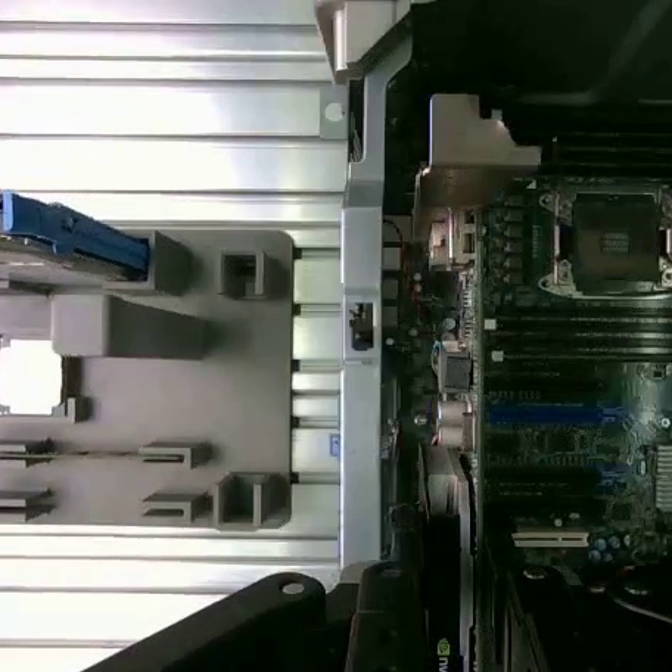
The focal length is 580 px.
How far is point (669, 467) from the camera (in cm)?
38.8
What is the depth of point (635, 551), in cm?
39.4
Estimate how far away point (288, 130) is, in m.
0.410
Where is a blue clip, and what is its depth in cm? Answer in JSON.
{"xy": [61, 229], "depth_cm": 27.7}
